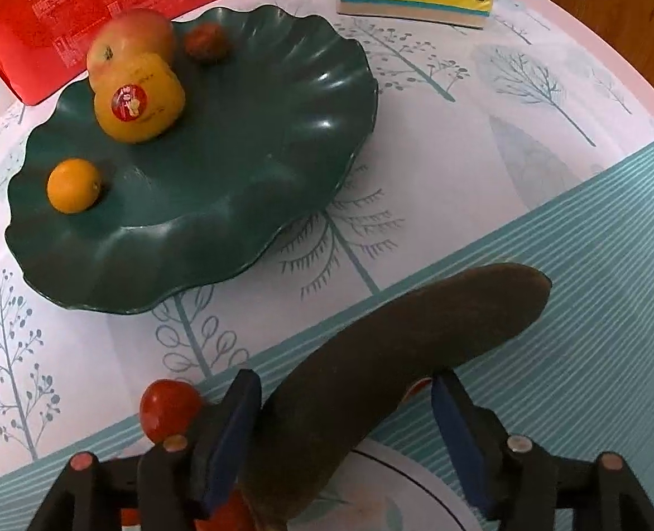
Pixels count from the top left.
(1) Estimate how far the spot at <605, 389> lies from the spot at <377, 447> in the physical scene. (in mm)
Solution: Roughly 124 millimetres in a straight line.
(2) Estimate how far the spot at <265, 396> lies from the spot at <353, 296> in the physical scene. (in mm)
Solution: Roughly 56 millimetres in a straight line.
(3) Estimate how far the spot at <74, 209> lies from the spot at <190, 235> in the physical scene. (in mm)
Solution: Roughly 81 millimetres in a straight line.
